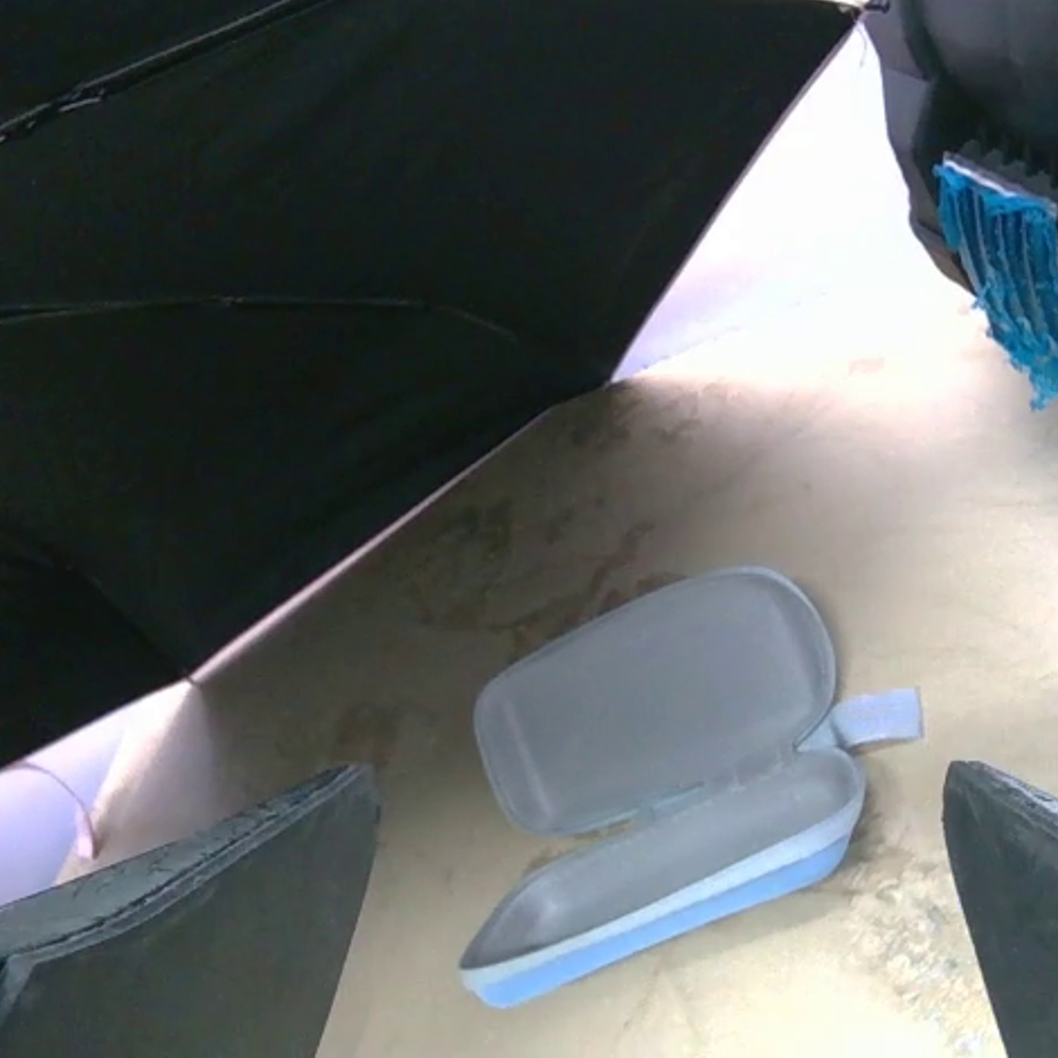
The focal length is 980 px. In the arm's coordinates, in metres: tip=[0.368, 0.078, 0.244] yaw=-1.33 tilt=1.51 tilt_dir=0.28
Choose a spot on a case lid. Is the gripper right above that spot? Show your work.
Case lid: at (674, 696)
Spot straight below the gripper: right of the image
Offset right in the image ≈ -0.139 m
Offset up in the image ≈ 0.177 m
Image right, in the arm's axes = (cos(yaw), sin(yaw)) = (cos(-1.33), sin(-1.33)) = (0.238, -0.971)
Image up, in the arm's axes = (-sin(yaw), cos(yaw)) = (0.971, 0.238)
Move = offset right · image right + offset up · image up = -0.139 · (0.238, -0.971) + 0.177 · (0.971, 0.238) = (0.139, 0.177) m
Goal = tip + move = (0.368, 0.078) + (0.139, 0.177) = (0.507, 0.255) m
Length of the move = √(0.139² + 0.177²) = 0.225 m
Lined up (within 0.02 m)? 0.225 ≥ 0.02, so no
